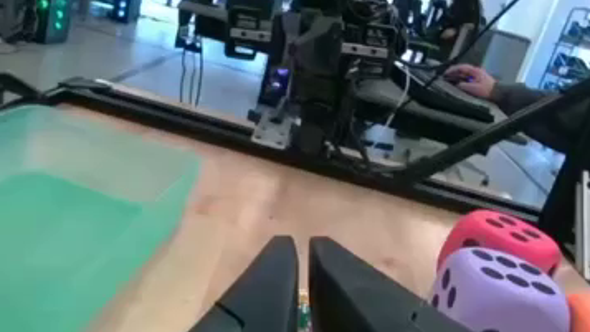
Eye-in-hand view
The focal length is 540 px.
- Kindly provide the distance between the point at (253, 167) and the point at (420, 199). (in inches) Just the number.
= 9.4
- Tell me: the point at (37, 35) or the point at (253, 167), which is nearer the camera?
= point at (253, 167)
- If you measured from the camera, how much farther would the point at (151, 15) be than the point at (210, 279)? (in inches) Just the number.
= 169.7
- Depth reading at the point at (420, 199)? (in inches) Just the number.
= 30.1
